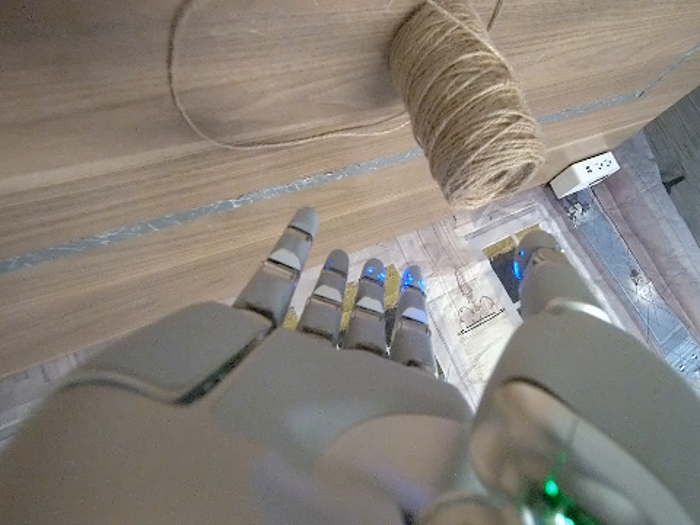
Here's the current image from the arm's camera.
point [448, 37] depth estimate ... 19 centimetres
point [286, 19] camera range ... 18 centimetres
range to point [108, 53] ... 17 centimetres
